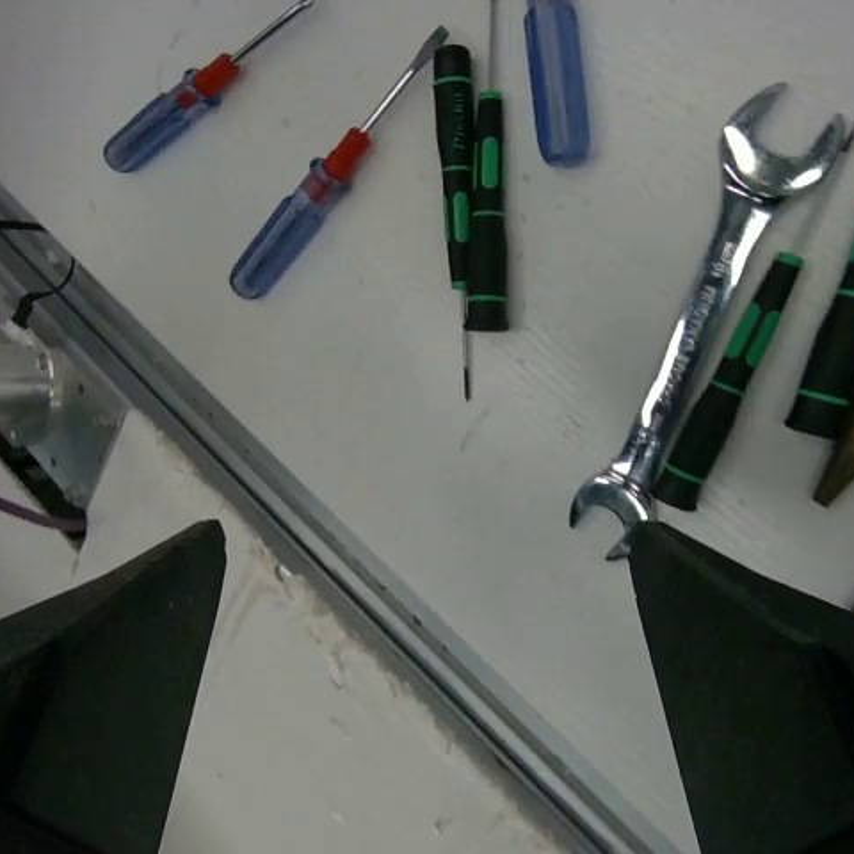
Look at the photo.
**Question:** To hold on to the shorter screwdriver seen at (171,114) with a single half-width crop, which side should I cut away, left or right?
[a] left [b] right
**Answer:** [b]

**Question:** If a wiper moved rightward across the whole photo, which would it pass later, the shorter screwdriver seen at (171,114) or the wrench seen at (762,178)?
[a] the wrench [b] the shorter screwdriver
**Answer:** [a]

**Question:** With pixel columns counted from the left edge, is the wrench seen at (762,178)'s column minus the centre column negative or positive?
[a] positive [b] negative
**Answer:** [a]

